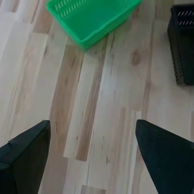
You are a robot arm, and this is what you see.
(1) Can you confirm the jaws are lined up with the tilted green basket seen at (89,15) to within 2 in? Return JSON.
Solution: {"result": false}
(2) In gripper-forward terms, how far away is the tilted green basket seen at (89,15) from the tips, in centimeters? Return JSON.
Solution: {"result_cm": 33.6}
